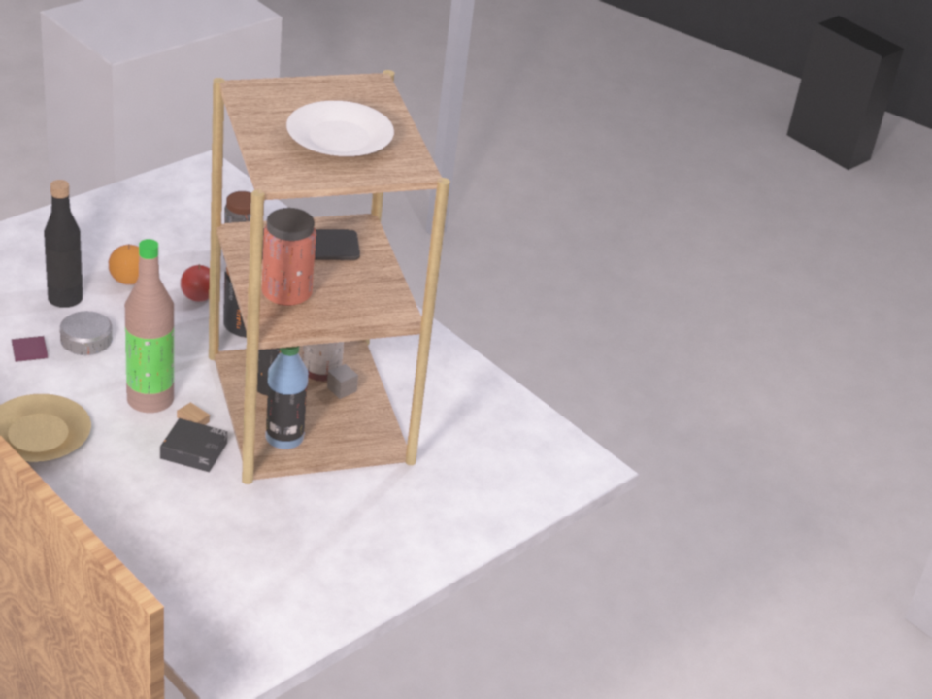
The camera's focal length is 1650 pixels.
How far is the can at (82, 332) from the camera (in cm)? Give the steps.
Actual size ≈ 8.3 cm
Endpoints: (60, 332), (112, 332)
Size in pixels = 112 - 60 = 52 px
Depth = focal length · actual size / size in pixels = 1650 · 8.3 / 52 = 263.4 cm
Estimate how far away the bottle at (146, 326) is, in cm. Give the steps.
Actual size ≈ 7.4 cm
Endpoints: (125, 326), (174, 326)
Size in pixels = 174 - 125 = 49 px
Depth = focal length · actual size / size in pixels = 1650 · 7.4 / 49 = 249.2 cm
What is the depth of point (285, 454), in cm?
257.2
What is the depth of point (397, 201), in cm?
468.4
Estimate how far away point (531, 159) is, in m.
4.946
